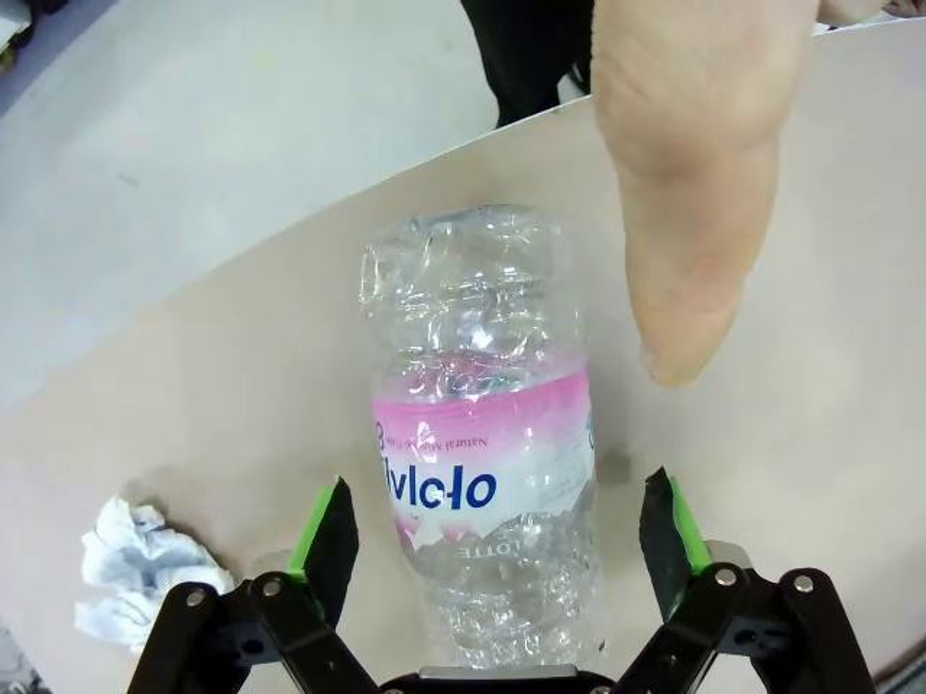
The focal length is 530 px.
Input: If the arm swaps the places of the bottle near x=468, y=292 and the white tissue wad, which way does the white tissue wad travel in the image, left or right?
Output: right
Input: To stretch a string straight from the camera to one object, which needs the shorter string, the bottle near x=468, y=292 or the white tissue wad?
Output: the bottle
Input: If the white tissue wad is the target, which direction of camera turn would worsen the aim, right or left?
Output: right
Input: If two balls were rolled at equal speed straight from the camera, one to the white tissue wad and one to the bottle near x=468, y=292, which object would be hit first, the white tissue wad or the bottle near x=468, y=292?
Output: the bottle
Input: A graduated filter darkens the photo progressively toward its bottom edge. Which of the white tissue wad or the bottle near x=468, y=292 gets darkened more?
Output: the white tissue wad
